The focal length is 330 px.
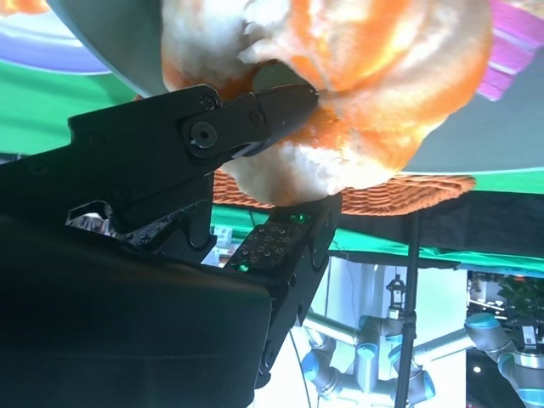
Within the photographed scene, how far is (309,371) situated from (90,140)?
5.360ft

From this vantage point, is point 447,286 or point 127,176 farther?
point 447,286

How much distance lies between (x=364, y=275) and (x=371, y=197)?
1.236 meters

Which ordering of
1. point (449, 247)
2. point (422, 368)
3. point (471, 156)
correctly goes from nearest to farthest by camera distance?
point (471, 156)
point (449, 247)
point (422, 368)

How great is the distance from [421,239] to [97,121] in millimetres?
797

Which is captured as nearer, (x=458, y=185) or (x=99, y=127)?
(x=99, y=127)

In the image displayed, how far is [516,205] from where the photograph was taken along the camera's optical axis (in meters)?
0.740

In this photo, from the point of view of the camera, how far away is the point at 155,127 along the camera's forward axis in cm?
7.4

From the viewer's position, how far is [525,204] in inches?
29.03

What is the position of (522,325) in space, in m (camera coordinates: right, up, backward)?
(0.702, -0.351, -0.932)

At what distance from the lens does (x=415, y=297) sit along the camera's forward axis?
734mm

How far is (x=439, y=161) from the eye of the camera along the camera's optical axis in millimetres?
161

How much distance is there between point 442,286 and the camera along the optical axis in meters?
1.661

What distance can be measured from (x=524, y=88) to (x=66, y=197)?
0.578 feet

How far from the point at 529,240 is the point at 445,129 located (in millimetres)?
767

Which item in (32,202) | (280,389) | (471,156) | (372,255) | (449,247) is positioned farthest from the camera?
(280,389)

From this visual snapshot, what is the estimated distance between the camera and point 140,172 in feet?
0.236

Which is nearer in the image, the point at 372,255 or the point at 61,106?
the point at 61,106

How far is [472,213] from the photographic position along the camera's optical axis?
751mm

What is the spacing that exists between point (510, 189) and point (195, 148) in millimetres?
563

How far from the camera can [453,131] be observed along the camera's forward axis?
15.6 cm

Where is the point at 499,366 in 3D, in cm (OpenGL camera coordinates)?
(75.0, -55.1, -109.9)

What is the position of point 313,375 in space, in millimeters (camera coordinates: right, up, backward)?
(166, -780, -1487)
